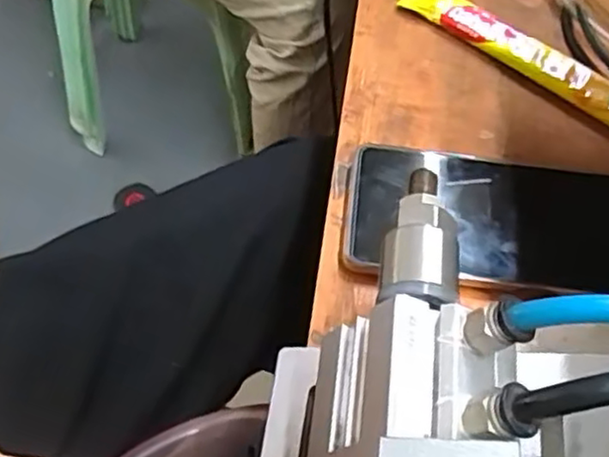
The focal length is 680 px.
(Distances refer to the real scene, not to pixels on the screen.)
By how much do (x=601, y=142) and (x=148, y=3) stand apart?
124.9 centimetres

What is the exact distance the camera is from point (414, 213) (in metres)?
0.257

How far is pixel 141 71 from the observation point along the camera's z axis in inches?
58.44

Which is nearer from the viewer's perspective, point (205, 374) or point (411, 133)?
point (411, 133)

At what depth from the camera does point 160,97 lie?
1.477 metres

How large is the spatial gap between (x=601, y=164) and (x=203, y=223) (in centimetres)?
23.9

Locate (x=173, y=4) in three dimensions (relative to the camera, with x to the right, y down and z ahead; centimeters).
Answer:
(-27.1, -46.2, 142.2)

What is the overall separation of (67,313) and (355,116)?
0.205 meters

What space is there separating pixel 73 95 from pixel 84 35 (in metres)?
0.140

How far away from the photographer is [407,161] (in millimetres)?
357

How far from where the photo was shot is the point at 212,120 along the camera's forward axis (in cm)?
145.1

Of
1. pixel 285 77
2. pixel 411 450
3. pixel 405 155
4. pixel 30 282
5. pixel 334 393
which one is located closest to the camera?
pixel 411 450

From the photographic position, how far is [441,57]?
0.415m

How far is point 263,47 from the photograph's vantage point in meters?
0.869

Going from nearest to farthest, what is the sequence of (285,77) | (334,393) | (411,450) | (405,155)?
1. (411,450)
2. (334,393)
3. (405,155)
4. (285,77)

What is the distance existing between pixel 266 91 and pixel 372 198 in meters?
0.593

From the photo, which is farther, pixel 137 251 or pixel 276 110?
pixel 276 110

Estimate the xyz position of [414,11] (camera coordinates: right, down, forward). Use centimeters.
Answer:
(7.0, -13.8, 43.1)

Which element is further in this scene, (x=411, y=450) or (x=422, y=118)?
(x=422, y=118)

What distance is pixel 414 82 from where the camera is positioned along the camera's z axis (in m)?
0.405

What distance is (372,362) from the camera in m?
0.216

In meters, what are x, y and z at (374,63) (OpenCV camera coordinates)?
(0.043, -0.100, 0.411)
